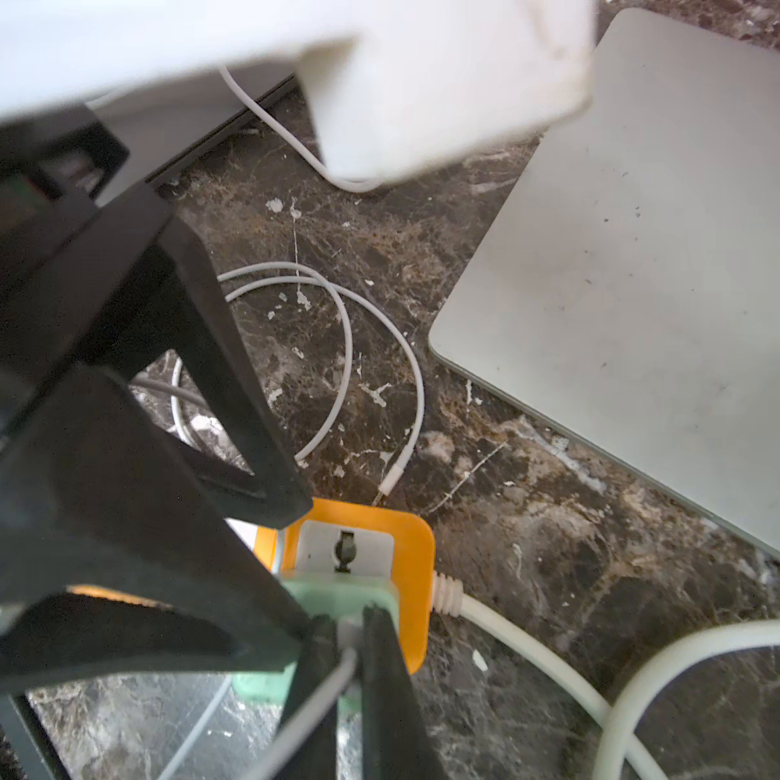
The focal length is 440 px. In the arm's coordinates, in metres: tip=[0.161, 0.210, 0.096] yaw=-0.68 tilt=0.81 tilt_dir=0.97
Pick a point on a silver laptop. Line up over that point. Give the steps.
Silver laptop: pixel (648, 307)
Going straight down, the gripper lands at: (369, 598)
Error right in the image ≈ 0.119 m
Error up in the image ≈ 0.108 m
Image right, in the arm's axes = (cos(yaw), sin(yaw)) = (cos(-0.68), sin(-0.68)) = (0.778, -0.629)
Image up, in the arm's axes = (-sin(yaw), cos(yaw)) = (0.629, 0.778)
Move = error right × image right + error up × image up = 0.119 × (0.778, -0.629) + 0.108 × (0.629, 0.778) = (0.161, 0.009) m
New position = tip + move = (0.161, 0.210) + (0.161, 0.009) = (0.322, 0.219) m
Length of the move = √(0.161² + 0.009²) = 0.161 m
Lined up already (within 0.02 m)? 0.161 ≥ 0.02, so no
